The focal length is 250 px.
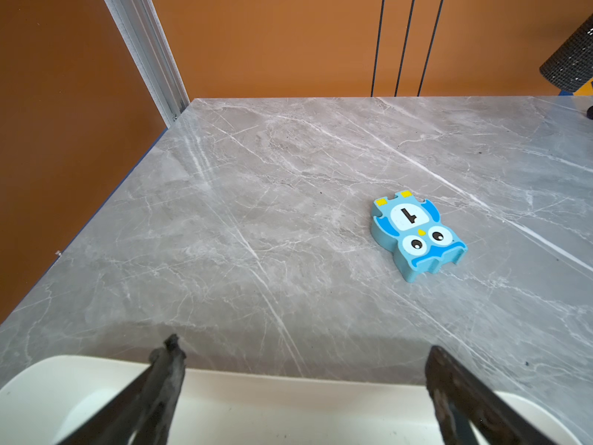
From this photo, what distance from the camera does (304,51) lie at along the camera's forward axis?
37.3cm

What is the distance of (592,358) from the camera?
0.14 meters

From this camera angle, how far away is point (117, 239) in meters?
0.24

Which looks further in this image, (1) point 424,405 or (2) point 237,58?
(2) point 237,58

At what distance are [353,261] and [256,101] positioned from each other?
1.018 ft

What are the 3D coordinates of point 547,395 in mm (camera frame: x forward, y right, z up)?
(137, 143, -92)

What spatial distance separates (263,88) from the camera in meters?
0.42

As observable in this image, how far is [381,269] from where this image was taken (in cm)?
19.6

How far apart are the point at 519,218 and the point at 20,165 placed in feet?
1.55

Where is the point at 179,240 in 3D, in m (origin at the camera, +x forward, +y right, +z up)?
(0.235, -0.107, -0.016)

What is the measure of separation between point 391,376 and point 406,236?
0.09 meters

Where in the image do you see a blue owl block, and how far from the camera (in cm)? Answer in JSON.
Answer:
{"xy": [417, 234], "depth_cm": 19.0}

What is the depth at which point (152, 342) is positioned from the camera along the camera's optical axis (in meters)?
0.18

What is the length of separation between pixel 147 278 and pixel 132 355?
0.06 metres

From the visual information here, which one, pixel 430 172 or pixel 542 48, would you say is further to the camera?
pixel 542 48

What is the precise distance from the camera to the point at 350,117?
1.132ft

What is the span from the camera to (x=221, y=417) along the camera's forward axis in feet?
0.48

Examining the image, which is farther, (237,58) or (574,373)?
(237,58)
